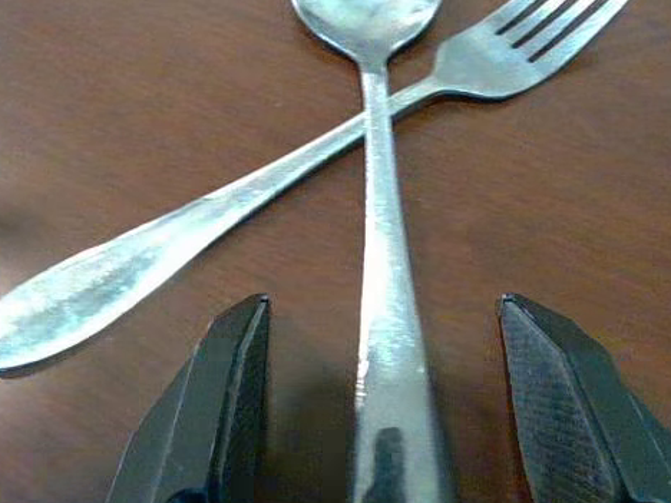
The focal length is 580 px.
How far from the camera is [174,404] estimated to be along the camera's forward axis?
75mm

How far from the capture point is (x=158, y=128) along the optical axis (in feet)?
0.42

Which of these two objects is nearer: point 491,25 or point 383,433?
point 383,433

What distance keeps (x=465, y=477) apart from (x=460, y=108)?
78mm

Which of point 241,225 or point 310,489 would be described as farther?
point 241,225

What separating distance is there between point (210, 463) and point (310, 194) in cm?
6.4

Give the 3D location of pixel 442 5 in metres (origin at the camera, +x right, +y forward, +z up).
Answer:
(0.026, 0.140, 0.060)

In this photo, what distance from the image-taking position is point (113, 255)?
0.11 meters

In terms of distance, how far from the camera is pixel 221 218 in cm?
11.5

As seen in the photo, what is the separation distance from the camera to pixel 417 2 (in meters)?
0.14

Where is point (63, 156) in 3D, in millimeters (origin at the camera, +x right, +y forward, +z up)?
(-61, 126, 21)

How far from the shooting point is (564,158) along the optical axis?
0.412 feet

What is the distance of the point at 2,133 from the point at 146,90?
3.4cm

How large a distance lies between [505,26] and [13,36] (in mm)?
123

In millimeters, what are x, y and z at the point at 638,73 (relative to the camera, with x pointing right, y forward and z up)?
(70, 135, 41)

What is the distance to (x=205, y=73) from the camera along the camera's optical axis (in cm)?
13.5

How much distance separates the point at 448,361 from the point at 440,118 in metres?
0.06

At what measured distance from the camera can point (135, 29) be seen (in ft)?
0.47

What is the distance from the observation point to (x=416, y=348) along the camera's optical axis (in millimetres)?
102

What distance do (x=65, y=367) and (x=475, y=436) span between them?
0.07 m
